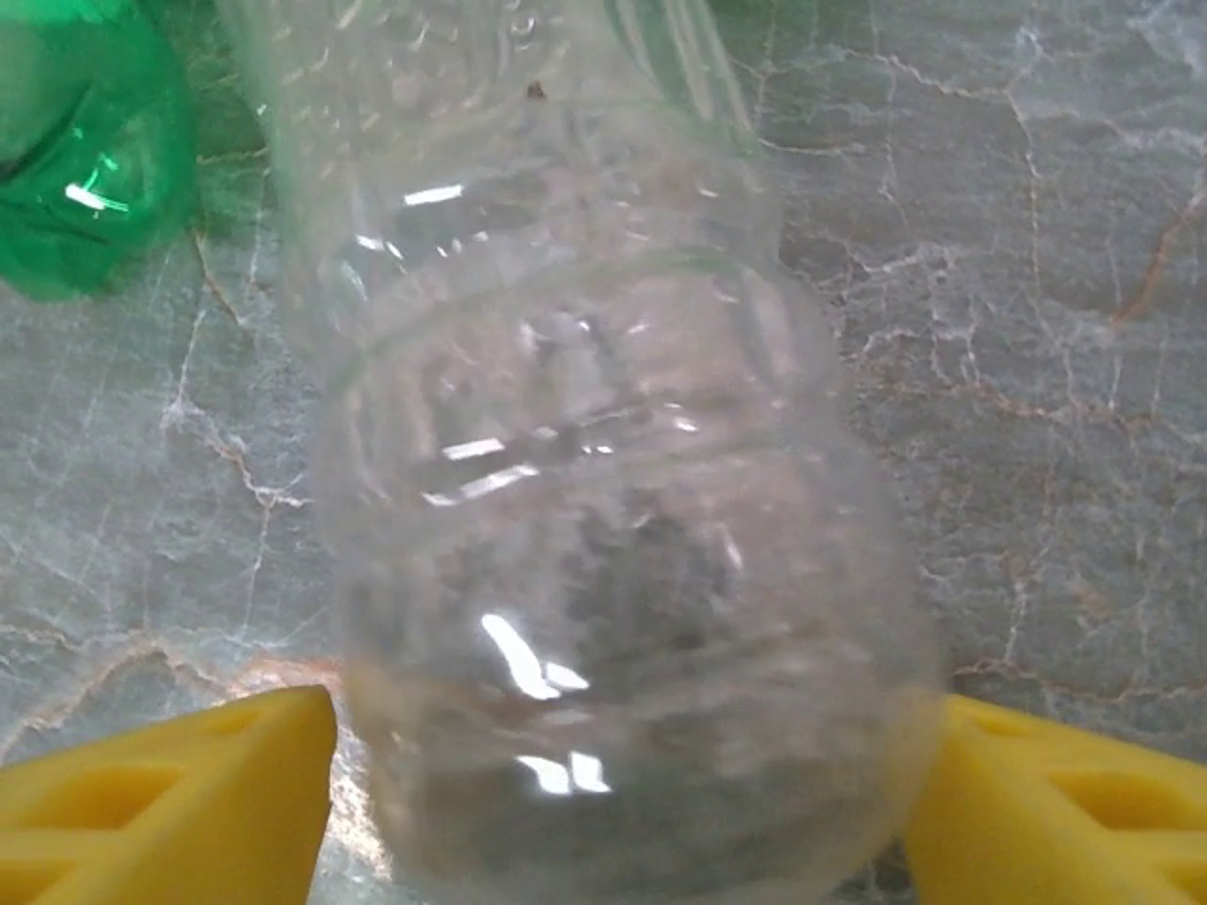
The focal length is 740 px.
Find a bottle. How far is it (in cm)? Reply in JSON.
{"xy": [644, 677], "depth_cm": 7.7}
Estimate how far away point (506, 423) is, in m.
0.092
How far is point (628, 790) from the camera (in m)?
0.074
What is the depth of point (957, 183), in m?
0.121
